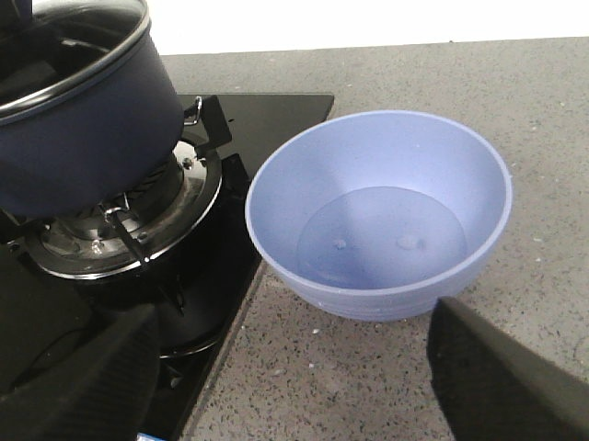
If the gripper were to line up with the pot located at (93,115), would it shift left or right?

left

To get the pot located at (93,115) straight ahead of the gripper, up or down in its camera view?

up

